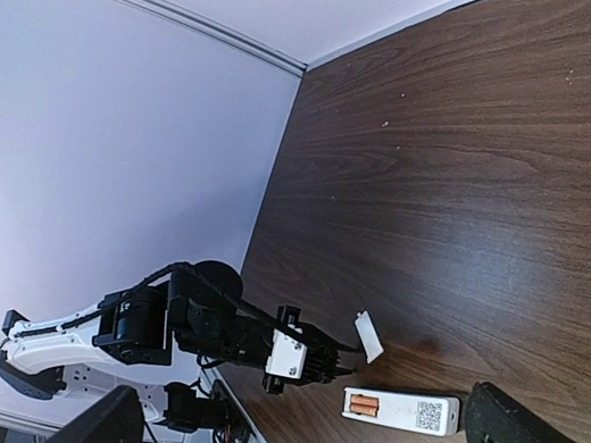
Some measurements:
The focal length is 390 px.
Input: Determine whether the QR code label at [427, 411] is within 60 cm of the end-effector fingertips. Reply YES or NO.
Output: YES
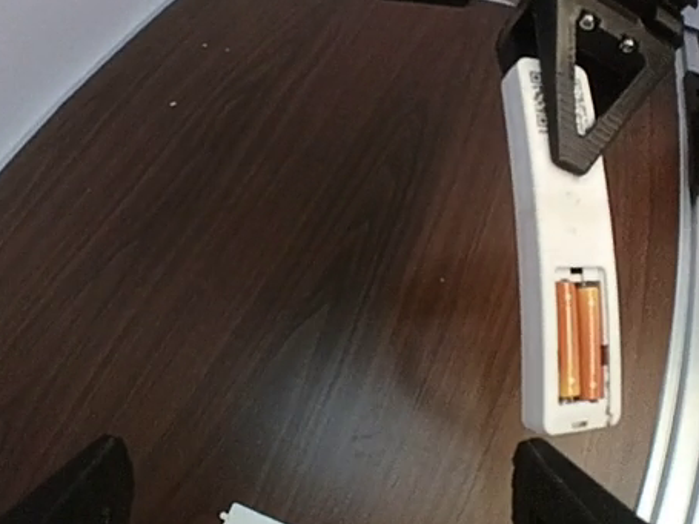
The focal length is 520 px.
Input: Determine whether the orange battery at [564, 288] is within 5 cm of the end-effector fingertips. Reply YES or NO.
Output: NO
